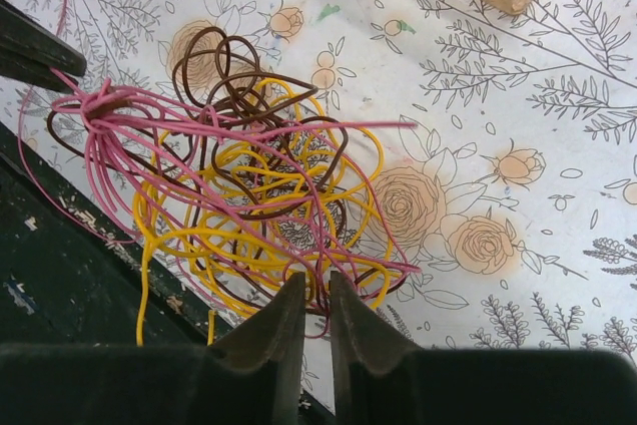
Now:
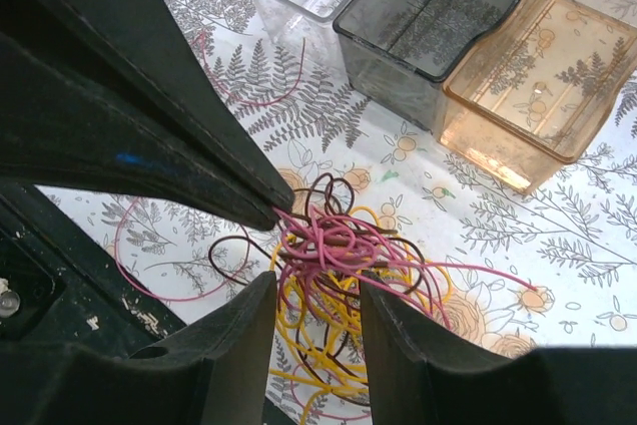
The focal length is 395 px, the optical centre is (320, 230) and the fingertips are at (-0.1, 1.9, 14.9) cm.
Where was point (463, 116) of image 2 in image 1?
out of view
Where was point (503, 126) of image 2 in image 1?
out of view
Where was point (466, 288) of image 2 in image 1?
[424, 157]
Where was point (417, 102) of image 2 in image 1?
out of view
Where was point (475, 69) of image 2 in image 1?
out of view
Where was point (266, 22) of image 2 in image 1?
out of view
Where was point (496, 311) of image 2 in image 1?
[462, 186]
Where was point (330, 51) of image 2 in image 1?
out of view
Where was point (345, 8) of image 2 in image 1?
out of view
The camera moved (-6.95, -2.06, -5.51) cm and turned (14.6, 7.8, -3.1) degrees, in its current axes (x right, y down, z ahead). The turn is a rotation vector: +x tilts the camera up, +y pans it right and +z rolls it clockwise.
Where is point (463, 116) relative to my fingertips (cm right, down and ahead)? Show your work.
Match in image 1: out of view, so can't triangulate
Depth by eye ≈ 22.6 cm
Right of the camera = (x - centre x) · depth / focal length = (463 - 320) · 22.6 / 395 = 8.2 cm
Down from the camera = (y - centre y) · depth / focal length = (116 - 230) · 22.6 / 395 = -6.5 cm
Offset = (right, down, depth) - fingertips = (8.2, -6.5, 22.6) - (-0.1, 1.9, 14.9) = (8.3, -8.4, 7.7) cm
Is that point where the fingertips would close? no
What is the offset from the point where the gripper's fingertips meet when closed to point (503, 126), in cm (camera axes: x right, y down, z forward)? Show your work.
Match in image 1: out of view, so can't triangulate
Depth by eye ≈ 20.8 cm
Right of the camera = (x - centre x) · depth / focal length = (503 - 320) · 20.8 / 395 = 9.6 cm
Down from the camera = (y - centre y) · depth / focal length = (126 - 230) · 20.8 / 395 = -5.5 cm
Offset = (right, down, depth) - fingertips = (9.6, -5.5, 20.8) - (-0.1, 1.9, 14.9) = (9.7, -7.4, 5.9) cm
Is that point where the fingertips would close? no
